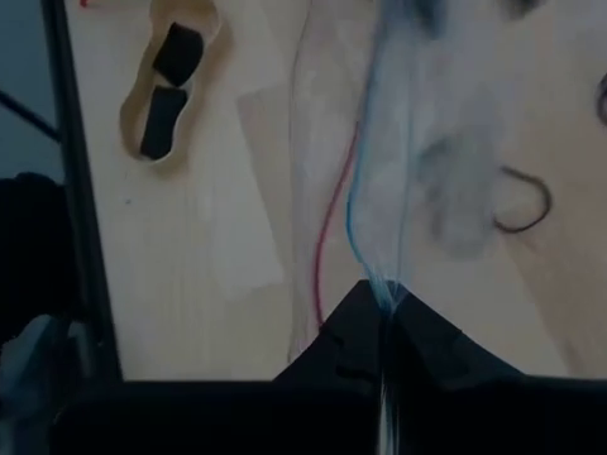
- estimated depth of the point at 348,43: 11 in
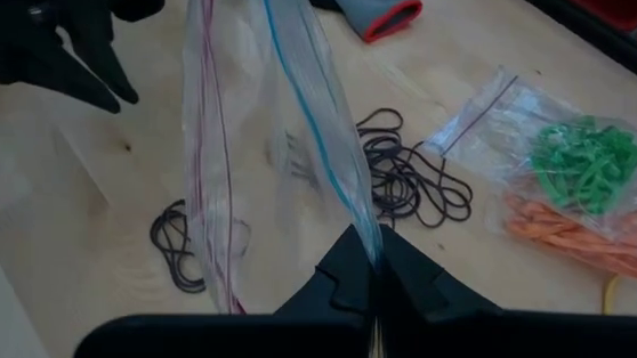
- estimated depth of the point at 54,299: 11 in
